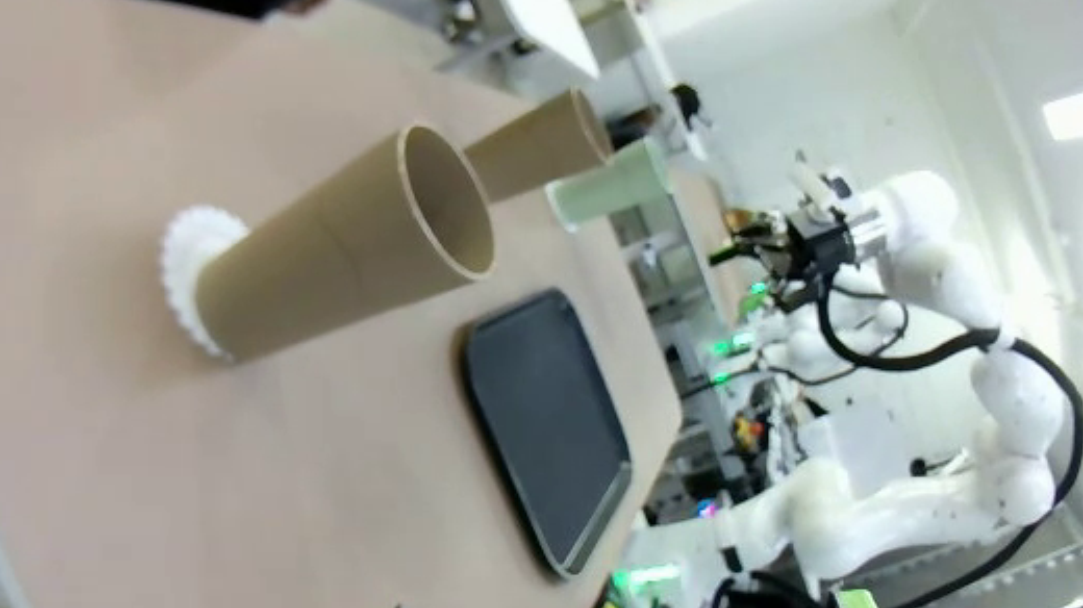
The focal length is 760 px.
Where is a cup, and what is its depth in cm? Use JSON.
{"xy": [390, 234], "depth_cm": 33.9}
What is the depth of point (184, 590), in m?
0.326
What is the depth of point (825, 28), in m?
4.800
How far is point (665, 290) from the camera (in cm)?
328.4
